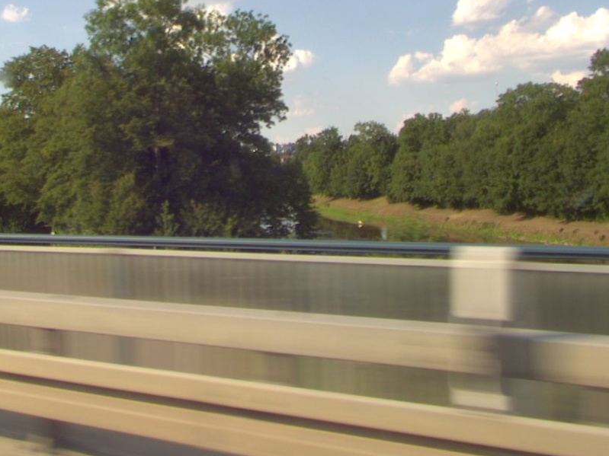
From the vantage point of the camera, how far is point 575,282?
3.81 meters

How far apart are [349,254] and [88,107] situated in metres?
43.1

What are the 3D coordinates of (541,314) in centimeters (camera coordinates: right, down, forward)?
(111, 39, 387)

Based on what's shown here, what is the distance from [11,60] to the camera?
5678 cm

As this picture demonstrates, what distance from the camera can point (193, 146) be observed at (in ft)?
158

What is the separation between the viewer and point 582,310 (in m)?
3.75

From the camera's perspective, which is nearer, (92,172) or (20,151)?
(92,172)

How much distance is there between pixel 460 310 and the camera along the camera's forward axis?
3.94 m

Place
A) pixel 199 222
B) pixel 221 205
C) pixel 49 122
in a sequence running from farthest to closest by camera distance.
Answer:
1. pixel 49 122
2. pixel 221 205
3. pixel 199 222

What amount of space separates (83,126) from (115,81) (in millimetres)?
3385

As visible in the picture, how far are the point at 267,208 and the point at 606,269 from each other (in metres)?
52.0

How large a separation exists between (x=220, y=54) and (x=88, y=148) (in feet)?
90.1

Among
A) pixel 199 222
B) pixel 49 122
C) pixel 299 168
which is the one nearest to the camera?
pixel 199 222

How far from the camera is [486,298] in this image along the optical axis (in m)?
2.89

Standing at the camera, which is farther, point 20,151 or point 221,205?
point 20,151

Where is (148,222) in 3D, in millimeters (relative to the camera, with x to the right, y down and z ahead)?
(-9316, -297, 43782)

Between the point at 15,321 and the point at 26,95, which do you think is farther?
the point at 26,95

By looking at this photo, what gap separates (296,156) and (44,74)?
2258 cm

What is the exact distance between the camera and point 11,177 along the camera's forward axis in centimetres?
5115

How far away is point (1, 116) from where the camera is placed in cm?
5721

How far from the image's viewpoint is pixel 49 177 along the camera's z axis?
159 feet

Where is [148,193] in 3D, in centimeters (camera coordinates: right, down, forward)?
(-1013, -210, 4748)

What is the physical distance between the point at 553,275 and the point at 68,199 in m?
51.5
